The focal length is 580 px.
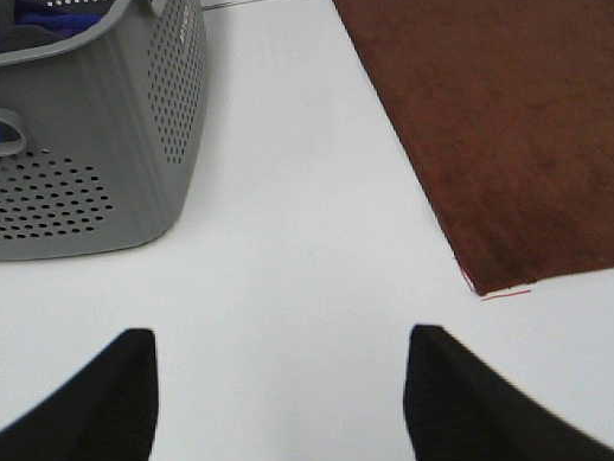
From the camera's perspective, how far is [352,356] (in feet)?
1.318

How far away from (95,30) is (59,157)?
0.307 ft

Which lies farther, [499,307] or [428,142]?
[428,142]

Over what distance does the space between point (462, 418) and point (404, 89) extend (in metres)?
0.515

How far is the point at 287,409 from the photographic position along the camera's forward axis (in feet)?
1.247

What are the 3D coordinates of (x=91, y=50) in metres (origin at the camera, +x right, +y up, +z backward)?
(-0.121, 0.101, -0.323)

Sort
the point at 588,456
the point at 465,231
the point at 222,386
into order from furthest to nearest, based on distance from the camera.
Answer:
the point at 465,231
the point at 222,386
the point at 588,456

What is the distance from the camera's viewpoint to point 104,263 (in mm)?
461

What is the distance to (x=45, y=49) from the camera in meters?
0.311

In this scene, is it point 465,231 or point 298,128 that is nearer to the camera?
point 465,231

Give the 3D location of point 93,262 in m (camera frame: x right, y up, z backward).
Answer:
(-0.171, -0.026, -0.462)

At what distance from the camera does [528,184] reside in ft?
1.606

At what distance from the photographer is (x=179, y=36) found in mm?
464

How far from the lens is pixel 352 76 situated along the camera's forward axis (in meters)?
0.594

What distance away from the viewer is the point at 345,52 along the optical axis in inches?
24.45

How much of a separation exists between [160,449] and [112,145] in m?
0.196

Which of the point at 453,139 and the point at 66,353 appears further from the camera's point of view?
the point at 453,139

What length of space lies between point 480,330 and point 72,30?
1.590ft

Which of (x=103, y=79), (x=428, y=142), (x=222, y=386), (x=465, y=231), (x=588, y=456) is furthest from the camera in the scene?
(x=428, y=142)

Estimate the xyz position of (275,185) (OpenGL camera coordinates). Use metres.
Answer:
(-0.027, 0.039, -0.504)

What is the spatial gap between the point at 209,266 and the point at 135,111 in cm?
13.6

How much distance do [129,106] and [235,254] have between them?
14.6 cm

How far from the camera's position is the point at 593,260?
0.440 m
